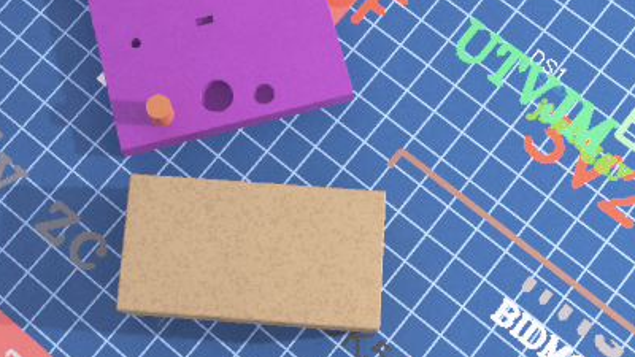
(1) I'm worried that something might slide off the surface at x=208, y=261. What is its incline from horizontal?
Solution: 0 deg
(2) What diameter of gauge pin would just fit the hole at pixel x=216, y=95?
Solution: 2 centimetres
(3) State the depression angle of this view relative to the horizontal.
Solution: 78 deg
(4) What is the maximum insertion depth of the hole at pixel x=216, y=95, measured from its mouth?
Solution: 1 centimetre
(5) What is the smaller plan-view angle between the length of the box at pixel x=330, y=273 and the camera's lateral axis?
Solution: 3 deg
